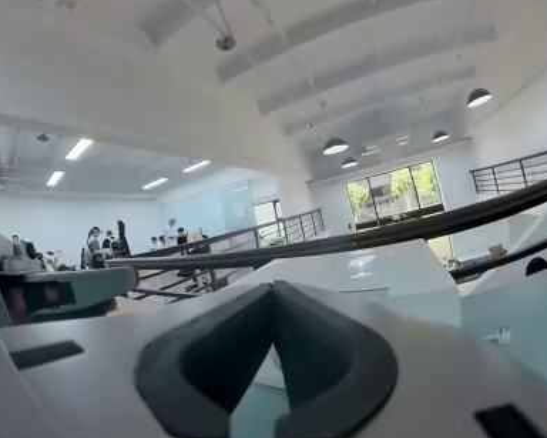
- Distance of the spot at pixel [398, 219] relative to the spot at pixel [168, 169]? Measure in feet. Tell me briefly.
- approx 19 ft
- I want to know how far the spot at pixel [136, 204] is from the camera. Measure in feet. Tell me briefly.
- Roughly 16 ft.
- Give me the depth of the spot at pixel [168, 169]. Measure in feet. Answer in a sentence.
- The spot at pixel [168, 169] sits about 16 ft away.
